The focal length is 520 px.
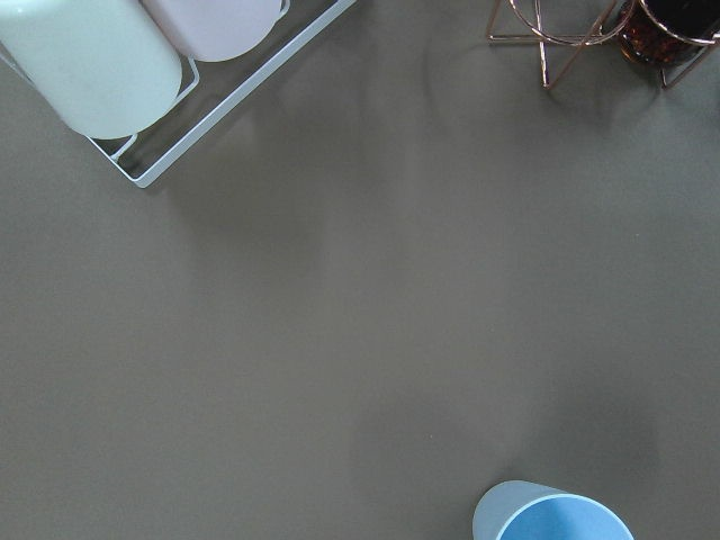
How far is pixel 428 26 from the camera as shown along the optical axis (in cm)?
39.6

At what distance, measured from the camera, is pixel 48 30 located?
8.95 inches

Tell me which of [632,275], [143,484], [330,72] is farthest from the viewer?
[330,72]

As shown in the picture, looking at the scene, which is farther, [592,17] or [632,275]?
[592,17]

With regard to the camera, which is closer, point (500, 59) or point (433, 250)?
point (433, 250)

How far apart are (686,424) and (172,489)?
340mm

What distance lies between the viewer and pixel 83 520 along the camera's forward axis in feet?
1.09

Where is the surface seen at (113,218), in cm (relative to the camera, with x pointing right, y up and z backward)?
(-17.3, 3.8, -36.6)

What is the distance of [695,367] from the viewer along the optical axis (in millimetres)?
353

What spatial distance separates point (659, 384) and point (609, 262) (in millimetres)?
88

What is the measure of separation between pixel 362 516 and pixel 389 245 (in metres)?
0.18

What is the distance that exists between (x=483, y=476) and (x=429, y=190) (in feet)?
0.64

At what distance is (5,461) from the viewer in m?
0.34

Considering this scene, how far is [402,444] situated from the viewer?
13.48 inches

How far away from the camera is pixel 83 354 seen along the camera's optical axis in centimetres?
35.0

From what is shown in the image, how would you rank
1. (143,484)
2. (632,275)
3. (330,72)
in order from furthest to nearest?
(330,72), (632,275), (143,484)

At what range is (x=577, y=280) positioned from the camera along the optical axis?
0.36 metres

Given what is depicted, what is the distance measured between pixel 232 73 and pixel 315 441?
26.8cm

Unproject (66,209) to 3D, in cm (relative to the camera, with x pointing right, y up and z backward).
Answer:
(-20.6, 4.4, -36.7)

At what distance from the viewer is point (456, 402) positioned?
34.7 centimetres

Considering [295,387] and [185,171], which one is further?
[185,171]

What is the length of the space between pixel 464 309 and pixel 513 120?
14.5 cm

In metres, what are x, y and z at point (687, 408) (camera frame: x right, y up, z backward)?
(0.219, -0.091, -0.348)
